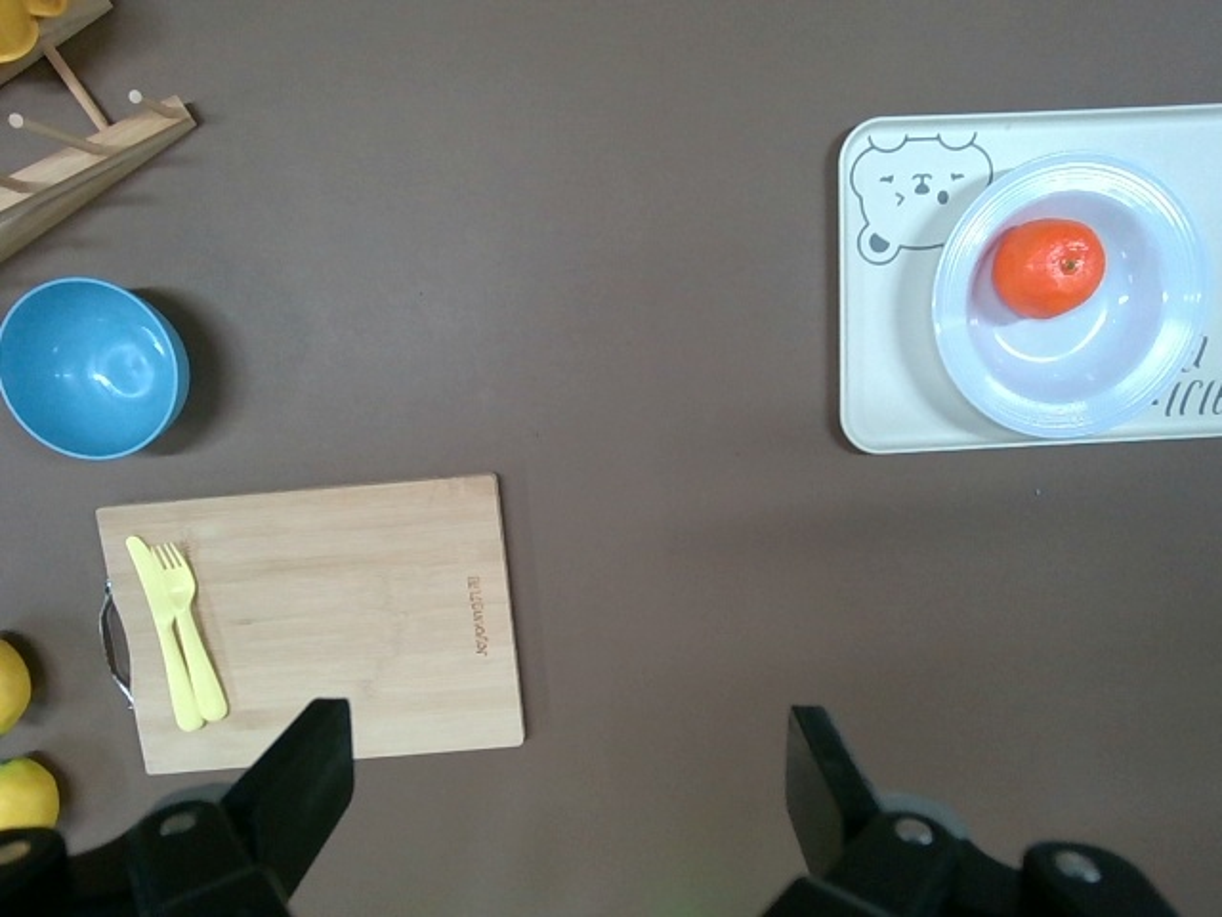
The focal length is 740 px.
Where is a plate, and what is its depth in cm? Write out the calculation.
Pixel: (1075, 373)
Opposite edges: (967, 398), (1172, 192)
Apparent size = sqrt((1172 - 967)^2 + (398 - 192)^2) = 291 px
Actual size: about 22.5 cm
Distance = focal length * actual size / apparent size = 740 * 22.5 / 291 = 57.2 cm
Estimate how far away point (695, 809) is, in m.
0.667
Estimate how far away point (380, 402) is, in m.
0.609
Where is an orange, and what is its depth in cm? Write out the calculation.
Pixel: (1051, 262)
Opposite edges: (1048, 218), (1048, 318)
Apparent size = 318 - 218 = 100 px
Actual size: about 7.5 cm
Distance = focal length * actual size / apparent size = 740 * 7.5 / 100 = 55.5 cm
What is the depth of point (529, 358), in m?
0.607
